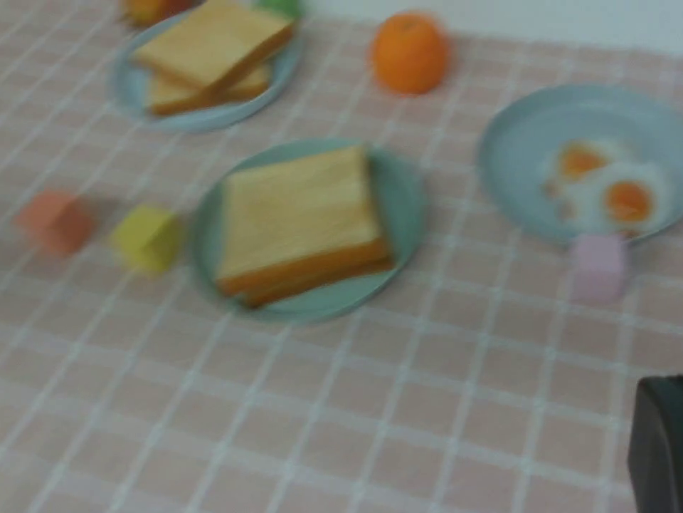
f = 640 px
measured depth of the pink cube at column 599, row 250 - 45.3 centimeters.
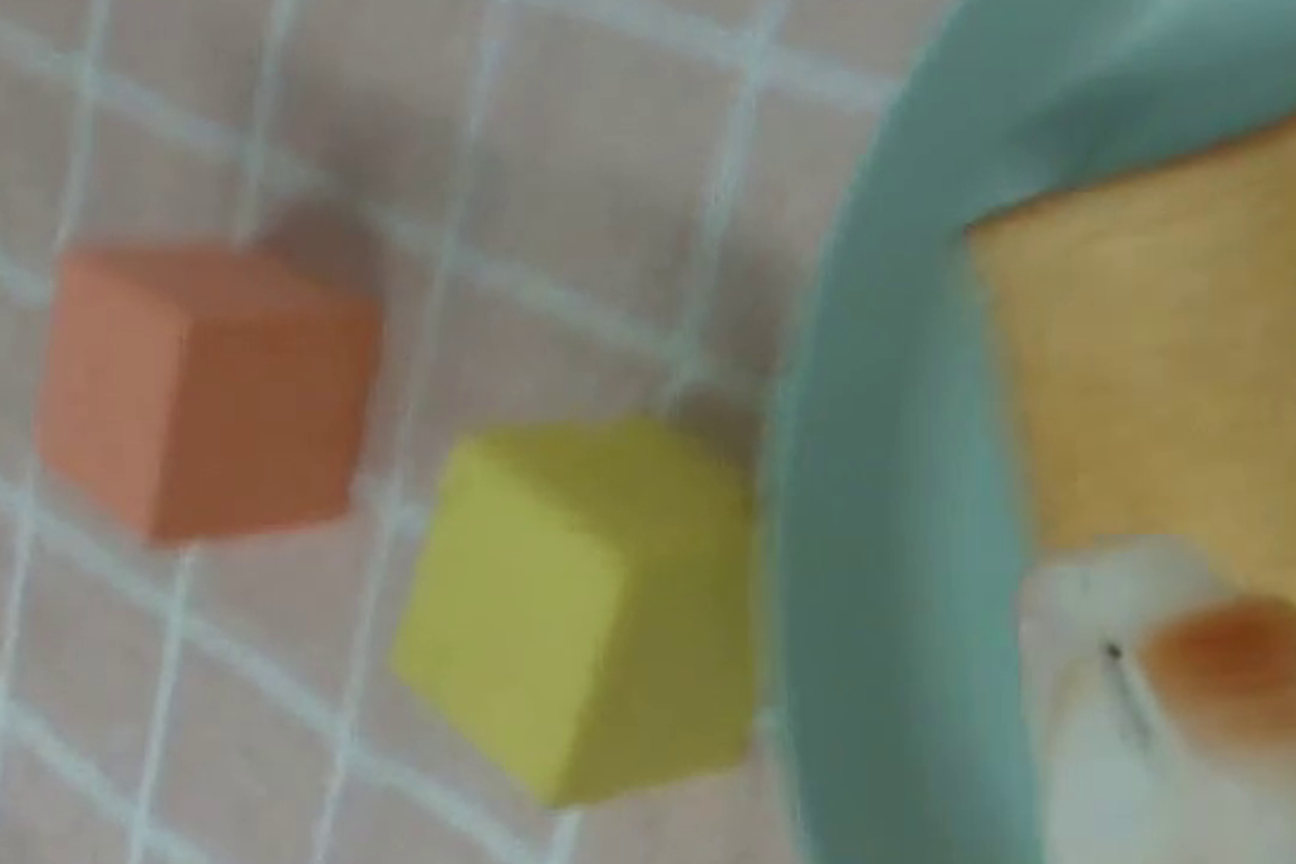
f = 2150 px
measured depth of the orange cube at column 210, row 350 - 30.5 centimeters.
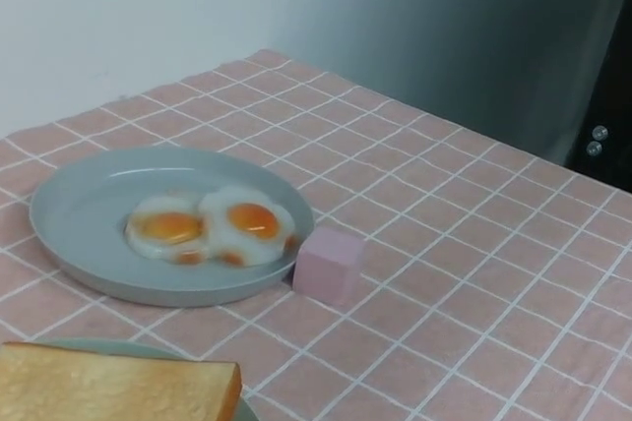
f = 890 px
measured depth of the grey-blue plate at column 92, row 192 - 65.0 centimeters.
